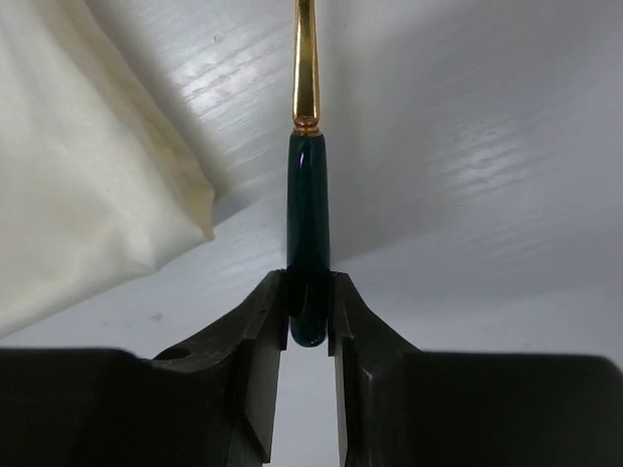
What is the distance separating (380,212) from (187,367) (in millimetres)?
99

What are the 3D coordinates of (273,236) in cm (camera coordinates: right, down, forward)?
(-1.5, 0.1, 15.6)

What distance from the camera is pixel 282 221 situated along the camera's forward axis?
0.153m

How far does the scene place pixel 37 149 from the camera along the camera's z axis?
0.142 m

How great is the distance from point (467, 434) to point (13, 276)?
19.7cm

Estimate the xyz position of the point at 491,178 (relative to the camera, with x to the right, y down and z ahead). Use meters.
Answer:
(0.065, -0.020, 0.138)

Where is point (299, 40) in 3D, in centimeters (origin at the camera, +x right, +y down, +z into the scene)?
(-0.3, -5.5, 11.2)

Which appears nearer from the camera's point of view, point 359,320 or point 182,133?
point 359,320

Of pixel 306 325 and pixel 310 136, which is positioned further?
pixel 306 325

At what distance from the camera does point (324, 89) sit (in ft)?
0.420

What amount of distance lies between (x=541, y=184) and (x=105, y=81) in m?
0.148

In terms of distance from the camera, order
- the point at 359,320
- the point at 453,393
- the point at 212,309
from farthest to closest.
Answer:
the point at 212,309, the point at 359,320, the point at 453,393

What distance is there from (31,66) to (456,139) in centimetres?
13.6

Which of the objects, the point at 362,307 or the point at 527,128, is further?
the point at 527,128

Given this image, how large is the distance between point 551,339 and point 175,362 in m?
0.169

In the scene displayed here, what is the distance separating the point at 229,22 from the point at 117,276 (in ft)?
0.343

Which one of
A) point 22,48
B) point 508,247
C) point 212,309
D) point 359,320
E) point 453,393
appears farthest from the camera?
point 212,309

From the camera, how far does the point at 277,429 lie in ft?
0.703

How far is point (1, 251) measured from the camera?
0.539 ft

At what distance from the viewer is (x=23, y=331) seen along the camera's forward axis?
19.1 cm

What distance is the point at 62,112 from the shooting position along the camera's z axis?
127 millimetres

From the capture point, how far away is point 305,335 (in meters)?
0.147

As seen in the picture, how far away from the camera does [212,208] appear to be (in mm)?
151
